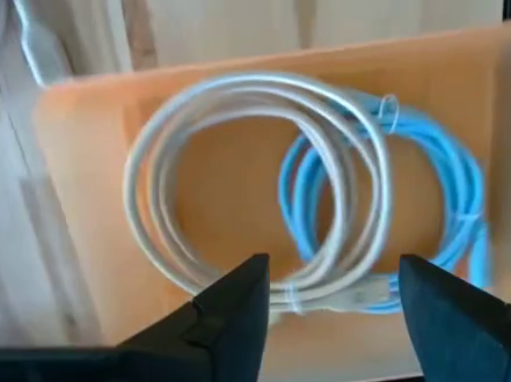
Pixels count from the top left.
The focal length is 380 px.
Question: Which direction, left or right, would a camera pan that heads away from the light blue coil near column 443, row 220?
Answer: left

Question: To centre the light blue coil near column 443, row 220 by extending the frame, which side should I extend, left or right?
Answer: right

